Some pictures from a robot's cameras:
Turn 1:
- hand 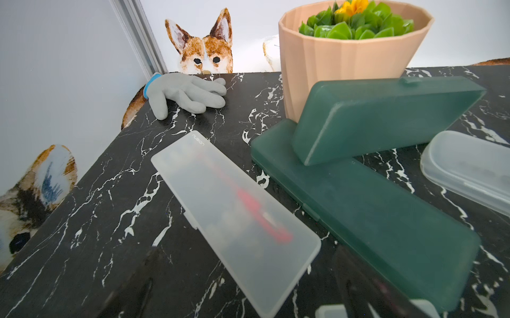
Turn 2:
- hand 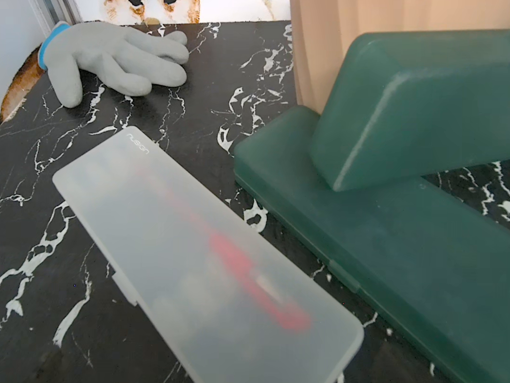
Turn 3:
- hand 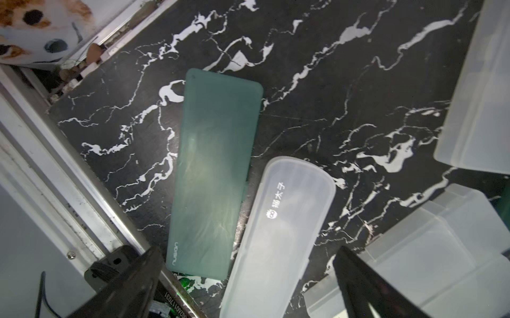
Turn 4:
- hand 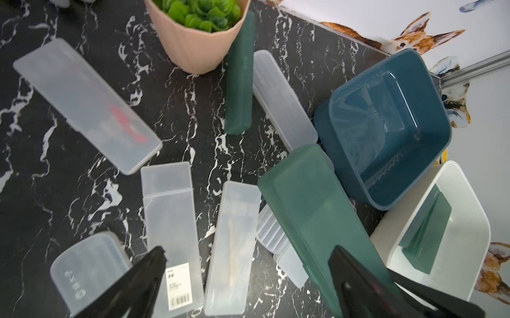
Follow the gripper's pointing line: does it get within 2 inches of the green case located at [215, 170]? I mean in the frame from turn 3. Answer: Yes.
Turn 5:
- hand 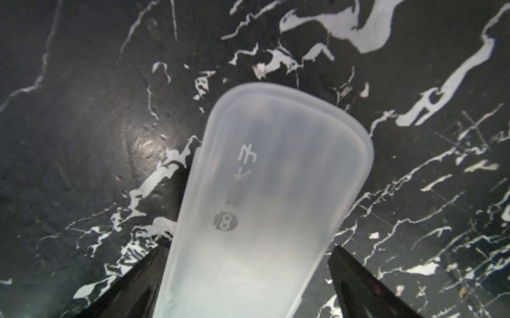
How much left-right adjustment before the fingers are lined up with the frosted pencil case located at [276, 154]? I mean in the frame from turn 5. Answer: Right: 0.5 inches.
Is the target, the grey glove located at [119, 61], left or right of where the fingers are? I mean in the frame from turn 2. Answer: Left.
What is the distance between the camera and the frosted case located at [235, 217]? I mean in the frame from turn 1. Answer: About 6.4 inches.
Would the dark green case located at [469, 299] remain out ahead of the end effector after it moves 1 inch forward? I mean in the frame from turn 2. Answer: Yes.
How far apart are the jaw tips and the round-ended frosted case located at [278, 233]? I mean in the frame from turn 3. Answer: About 4.0 inches.
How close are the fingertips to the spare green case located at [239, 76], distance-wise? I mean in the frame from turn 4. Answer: About 10.0 inches.
